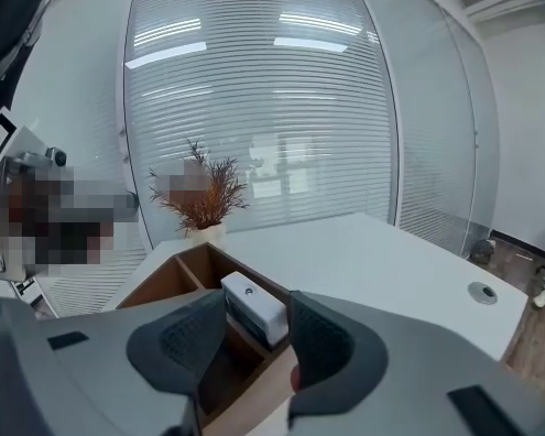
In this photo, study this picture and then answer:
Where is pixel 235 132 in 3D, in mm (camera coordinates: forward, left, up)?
(506, 122, 286)

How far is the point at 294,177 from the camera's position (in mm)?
587

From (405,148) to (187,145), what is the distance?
906 millimetres

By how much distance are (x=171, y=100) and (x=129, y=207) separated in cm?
56.1

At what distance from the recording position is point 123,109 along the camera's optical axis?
384 millimetres

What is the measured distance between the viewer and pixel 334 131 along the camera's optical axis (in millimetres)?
563

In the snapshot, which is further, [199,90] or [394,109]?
[394,109]

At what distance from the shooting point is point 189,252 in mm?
228

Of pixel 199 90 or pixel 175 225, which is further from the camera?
pixel 175 225

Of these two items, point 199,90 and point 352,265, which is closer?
point 352,265

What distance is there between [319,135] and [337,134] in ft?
0.245

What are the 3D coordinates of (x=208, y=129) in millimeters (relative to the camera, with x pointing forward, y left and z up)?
(486, 209, 297)

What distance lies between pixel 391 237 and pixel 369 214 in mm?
272

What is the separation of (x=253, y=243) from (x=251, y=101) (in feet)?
1.543

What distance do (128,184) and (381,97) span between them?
1.067 meters

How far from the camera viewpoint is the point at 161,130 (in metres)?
0.453

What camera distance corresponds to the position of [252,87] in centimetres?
47.0

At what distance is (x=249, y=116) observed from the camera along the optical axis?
1.635ft

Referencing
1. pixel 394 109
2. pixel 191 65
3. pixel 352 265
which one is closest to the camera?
pixel 352 265

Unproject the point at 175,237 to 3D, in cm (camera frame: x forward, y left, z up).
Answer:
(56.7, 36.6, -7.6)

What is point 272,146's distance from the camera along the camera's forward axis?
54.2cm

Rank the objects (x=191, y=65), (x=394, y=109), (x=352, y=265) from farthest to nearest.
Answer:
(x=394, y=109) → (x=191, y=65) → (x=352, y=265)

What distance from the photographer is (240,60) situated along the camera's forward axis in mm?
431
